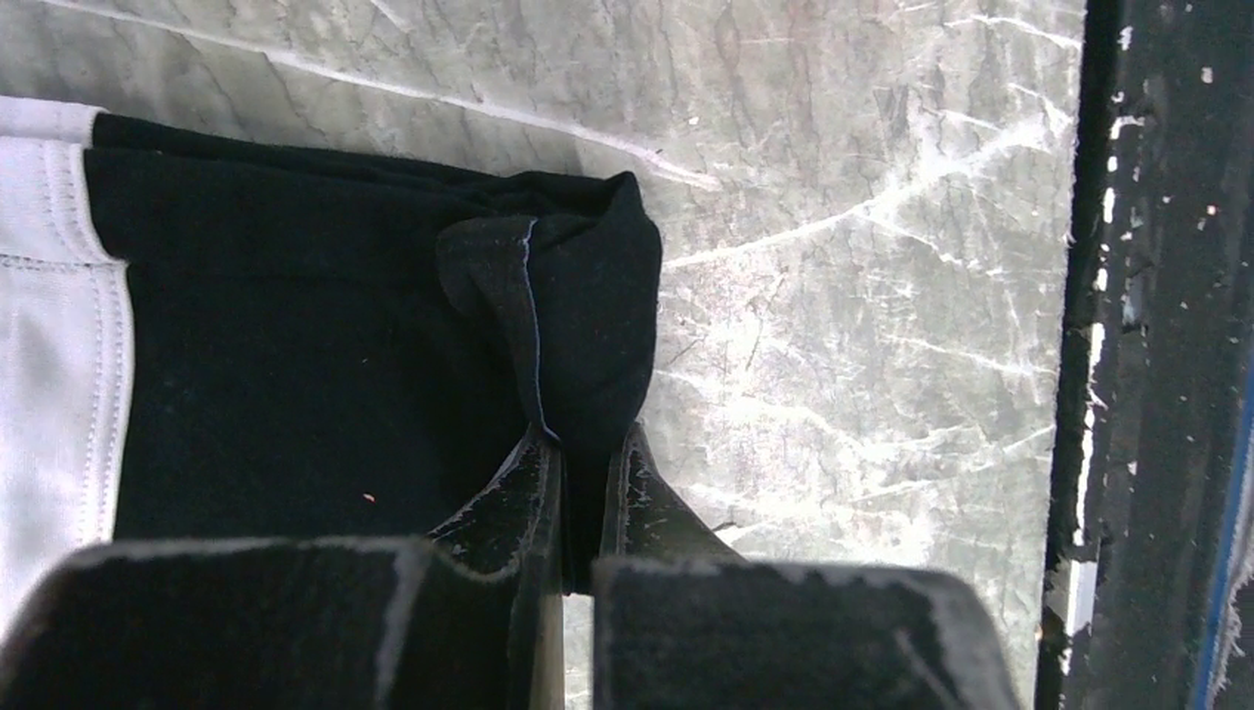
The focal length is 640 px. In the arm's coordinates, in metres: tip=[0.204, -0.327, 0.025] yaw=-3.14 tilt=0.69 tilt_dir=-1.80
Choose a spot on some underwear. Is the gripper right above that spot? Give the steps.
Underwear: pixel (326, 340)
Where the gripper would land: (590, 413)
Gap right in the image: about -0.057 m
Gap up in the image: about 0.023 m
Image right, in the arm's axes = (cos(yaw), sin(yaw)) = (cos(-3.14), sin(-3.14)) = (-1.000, -0.002)
Image up, in the arm's axes = (-sin(yaw), cos(yaw)) = (0.002, -1.000)
Move = gap right * image right + gap up * image up = -0.057 * (-1.000, -0.002) + 0.023 * (0.002, -1.000) = (0.057, -0.023) m
Goal = tip + move = (0.204, -0.327) + (0.057, -0.023) = (0.261, -0.350) m
Distance to move = sqrt(0.057^2 + (-0.023)^2) = 0.061 m
Lined up (within 0.02 m)? 0.061 >= 0.02, so no
